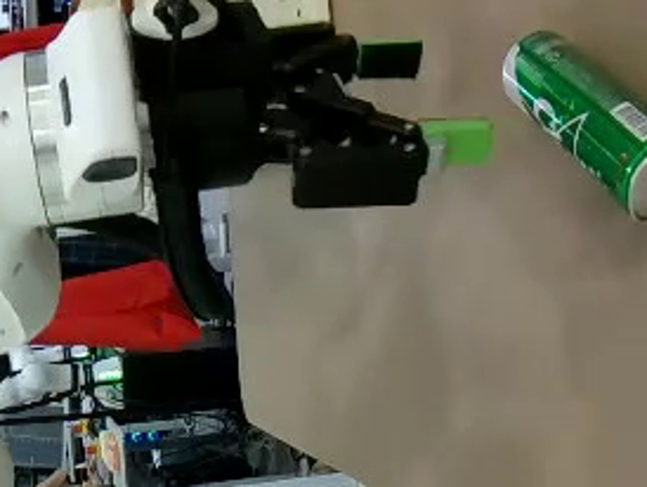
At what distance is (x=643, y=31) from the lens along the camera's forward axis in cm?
45.7

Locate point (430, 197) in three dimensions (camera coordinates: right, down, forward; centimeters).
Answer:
(8.7, -3.8, 68.8)

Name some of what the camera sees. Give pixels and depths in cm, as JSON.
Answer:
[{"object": "green can", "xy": [603, 124], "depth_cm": 43.1}]

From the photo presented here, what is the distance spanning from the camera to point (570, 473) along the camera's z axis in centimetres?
53.6

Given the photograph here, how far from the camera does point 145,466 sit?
145.05 inches

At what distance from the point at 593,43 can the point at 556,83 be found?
6.0 cm

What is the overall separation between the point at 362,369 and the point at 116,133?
1.734 ft

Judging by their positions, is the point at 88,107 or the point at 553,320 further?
the point at 553,320

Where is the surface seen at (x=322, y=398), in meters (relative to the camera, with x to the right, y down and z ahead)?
(0.000, 0.166, 0.910)

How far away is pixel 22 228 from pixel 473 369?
1.227ft

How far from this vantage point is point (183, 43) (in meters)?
0.382

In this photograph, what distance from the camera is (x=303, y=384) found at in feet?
3.166

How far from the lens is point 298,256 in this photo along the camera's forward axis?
3.144ft

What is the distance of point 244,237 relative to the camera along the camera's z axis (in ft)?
3.685

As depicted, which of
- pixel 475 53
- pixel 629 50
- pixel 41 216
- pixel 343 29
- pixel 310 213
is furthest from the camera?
pixel 310 213

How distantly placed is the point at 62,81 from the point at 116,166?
47 mm

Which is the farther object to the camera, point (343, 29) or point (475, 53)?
point (343, 29)

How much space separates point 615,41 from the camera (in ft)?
1.571
